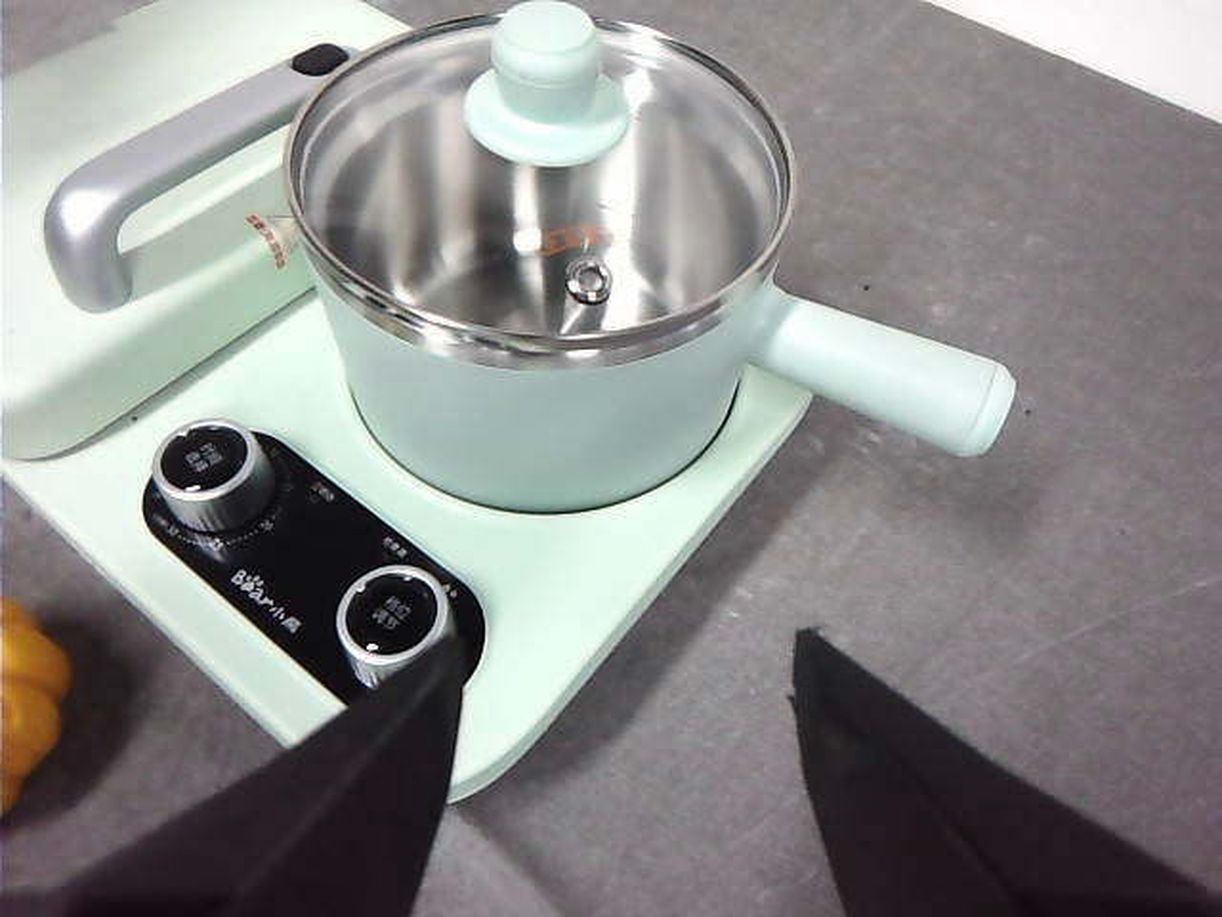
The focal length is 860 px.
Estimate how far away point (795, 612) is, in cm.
34.8
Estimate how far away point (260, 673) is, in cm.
26.2
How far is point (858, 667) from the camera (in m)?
0.11
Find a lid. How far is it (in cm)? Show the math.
Position in the image: (375, 186)
Endpoints: (291, 189), (789, 189)
Apparent span = 789 − 291 = 498 px
True span ≈ 15.1 cm
Depth = focal length × true span / apparent span = 860 × 15.1 / 498 = 26.1 cm
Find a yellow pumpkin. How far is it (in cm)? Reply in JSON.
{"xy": [35, 673], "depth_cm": 28.0}
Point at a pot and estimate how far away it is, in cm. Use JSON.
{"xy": [554, 170], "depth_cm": 26.5}
